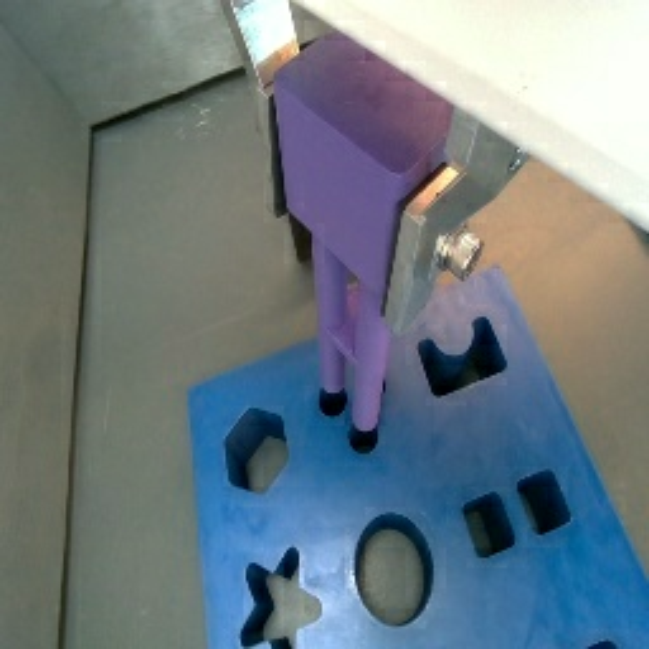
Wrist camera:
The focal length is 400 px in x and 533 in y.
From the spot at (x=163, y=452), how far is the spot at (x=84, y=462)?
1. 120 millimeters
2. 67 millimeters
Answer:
2
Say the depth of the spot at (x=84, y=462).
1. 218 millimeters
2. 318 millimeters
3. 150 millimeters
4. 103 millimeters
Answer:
2
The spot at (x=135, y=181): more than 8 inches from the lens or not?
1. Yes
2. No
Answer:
1
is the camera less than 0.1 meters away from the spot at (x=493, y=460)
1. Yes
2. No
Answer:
2
